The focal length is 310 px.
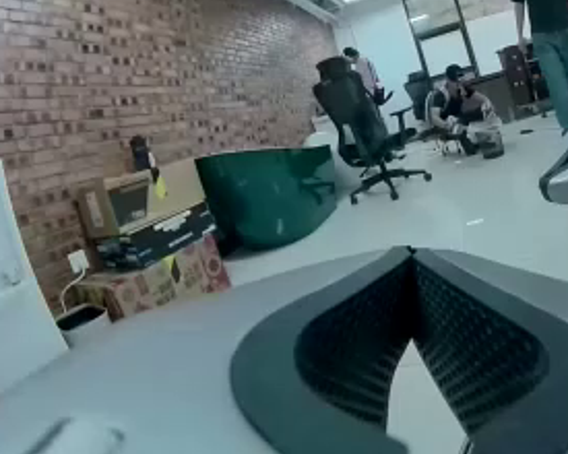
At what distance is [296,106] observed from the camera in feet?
11.66

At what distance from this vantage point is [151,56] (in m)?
1.94

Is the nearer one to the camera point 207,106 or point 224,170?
point 224,170

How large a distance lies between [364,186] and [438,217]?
39.97 inches

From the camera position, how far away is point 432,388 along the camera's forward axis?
74.2cm

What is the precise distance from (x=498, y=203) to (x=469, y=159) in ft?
4.03

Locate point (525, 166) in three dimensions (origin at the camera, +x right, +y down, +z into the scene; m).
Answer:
(1.632, -0.309, 1.713)

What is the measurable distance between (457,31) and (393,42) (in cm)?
109.1

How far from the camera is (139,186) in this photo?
1.51 m

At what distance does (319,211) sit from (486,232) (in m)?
1.27

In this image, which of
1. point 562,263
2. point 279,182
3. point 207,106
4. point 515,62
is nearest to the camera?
point 562,263

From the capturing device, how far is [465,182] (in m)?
1.97

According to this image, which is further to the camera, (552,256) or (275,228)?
(275,228)

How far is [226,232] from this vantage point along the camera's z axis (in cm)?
234.6

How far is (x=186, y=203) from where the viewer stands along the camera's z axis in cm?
170.1

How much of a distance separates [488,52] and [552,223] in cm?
422.4

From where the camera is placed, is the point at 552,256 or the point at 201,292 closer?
the point at 552,256

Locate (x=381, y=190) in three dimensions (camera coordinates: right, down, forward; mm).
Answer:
(802, -279, 2593)

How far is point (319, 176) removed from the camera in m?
2.39

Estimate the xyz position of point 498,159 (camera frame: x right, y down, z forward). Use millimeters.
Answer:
(1699, -440, 2091)

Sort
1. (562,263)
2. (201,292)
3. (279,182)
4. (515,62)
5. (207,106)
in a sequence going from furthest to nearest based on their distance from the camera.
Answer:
(515,62) → (207,106) → (279,182) → (201,292) → (562,263)

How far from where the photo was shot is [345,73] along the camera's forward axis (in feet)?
6.76

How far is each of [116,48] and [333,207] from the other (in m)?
1.88
